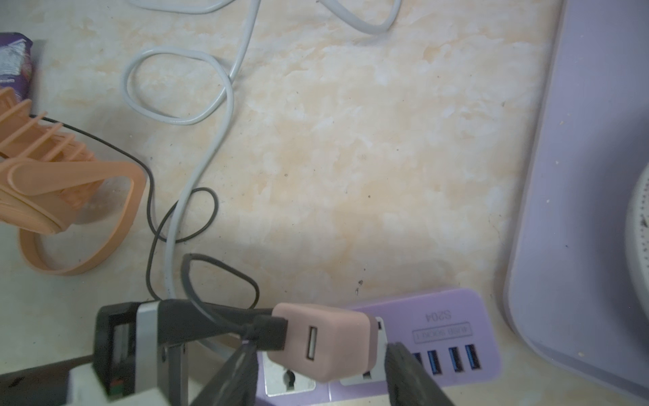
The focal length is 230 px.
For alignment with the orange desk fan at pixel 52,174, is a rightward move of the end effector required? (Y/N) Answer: N.
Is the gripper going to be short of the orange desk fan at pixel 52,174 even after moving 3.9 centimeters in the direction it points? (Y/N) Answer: Y.
